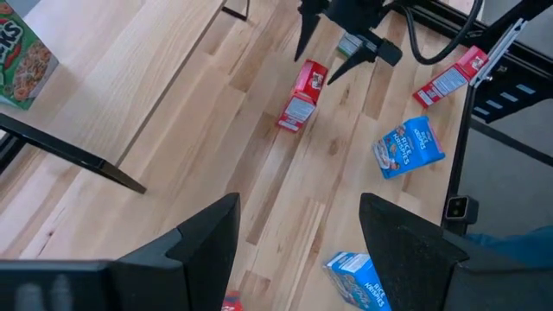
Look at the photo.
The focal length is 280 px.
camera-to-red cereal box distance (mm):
420
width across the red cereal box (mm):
39
